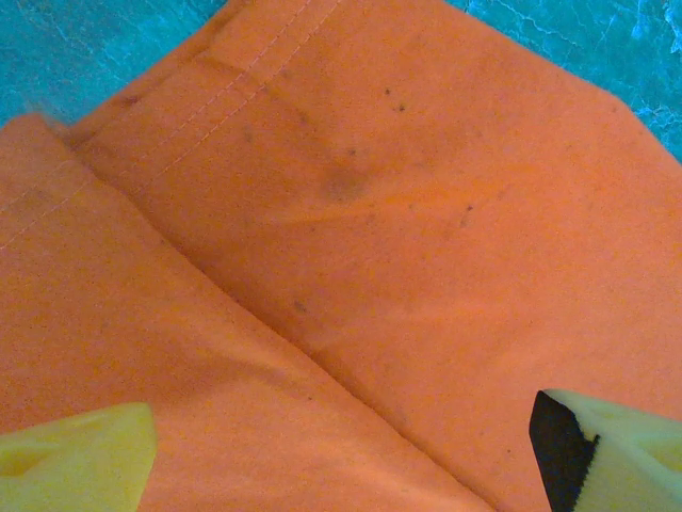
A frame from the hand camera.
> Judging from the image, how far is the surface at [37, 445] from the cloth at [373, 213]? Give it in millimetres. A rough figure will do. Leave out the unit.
112
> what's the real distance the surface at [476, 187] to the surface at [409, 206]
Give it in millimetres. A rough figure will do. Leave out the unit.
30
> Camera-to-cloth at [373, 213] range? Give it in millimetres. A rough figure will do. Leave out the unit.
149
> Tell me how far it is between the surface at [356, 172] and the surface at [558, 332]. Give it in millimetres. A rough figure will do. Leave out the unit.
124
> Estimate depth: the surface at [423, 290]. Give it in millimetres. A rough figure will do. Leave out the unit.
162
